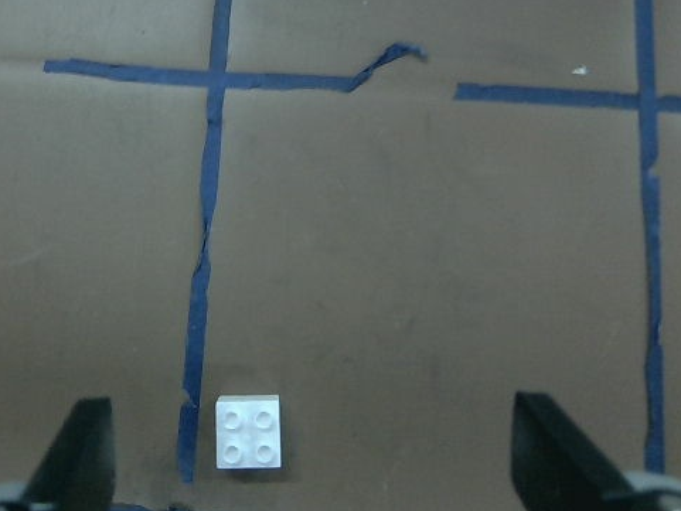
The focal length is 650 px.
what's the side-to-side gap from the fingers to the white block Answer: 20 millimetres left.
